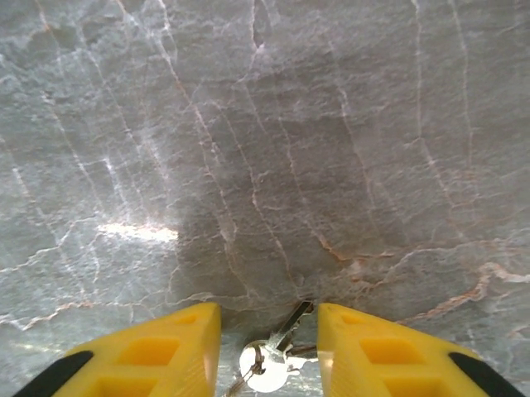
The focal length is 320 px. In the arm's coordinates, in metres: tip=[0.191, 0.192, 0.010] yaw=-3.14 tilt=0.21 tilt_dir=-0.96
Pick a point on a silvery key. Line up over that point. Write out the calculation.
Silvery key: pixel (270, 376)
Spot straight below the gripper: (269, 317)
Offset right in the picture ≈ 0.001 m
Offset up in the picture ≈ -0.019 m
Picture right, in the arm's axes = (cos(yaw), sin(yaw)) = (cos(-3.14), sin(-3.14)) = (-1.000, -0.002)
Picture up, in the arm's axes = (-sin(yaw), cos(yaw)) = (0.002, -1.000)
Move = offset right × picture right + offset up × picture up = 0.001 × (-1.000, -0.002) + (-0.019) × (0.002, -1.000) = (-0.001, 0.019) m
Target = tip + move = (0.191, 0.192) + (-0.001, 0.019) = (0.190, 0.211) m
Length of the move = √((-0.001)² + 0.019²) = 0.019 m
Lined up to begin with (within 0.02 m)? 0.019 < 0.02, so yes
